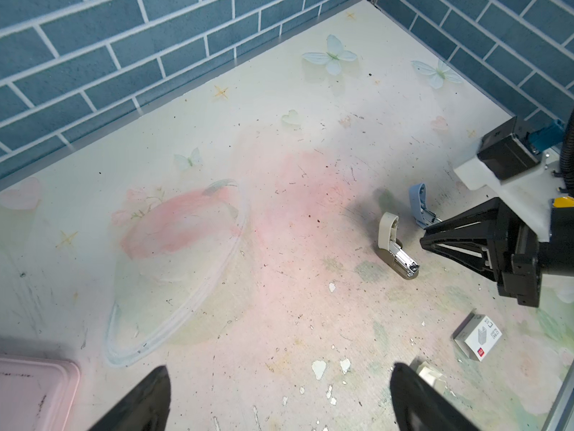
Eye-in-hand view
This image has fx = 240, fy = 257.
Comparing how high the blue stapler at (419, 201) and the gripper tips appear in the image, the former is higher.
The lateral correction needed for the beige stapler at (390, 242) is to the right.
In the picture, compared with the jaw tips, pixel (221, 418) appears lower.
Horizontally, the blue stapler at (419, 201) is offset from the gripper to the right.
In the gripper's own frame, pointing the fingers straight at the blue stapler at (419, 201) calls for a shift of 21.5 centimeters right and 3.3 centimeters down.
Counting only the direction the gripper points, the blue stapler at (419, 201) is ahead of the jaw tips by 27.9 centimeters.
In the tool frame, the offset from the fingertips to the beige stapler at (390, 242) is 16.4 centimeters right, 7.8 centimeters down and 24.2 centimeters forward.
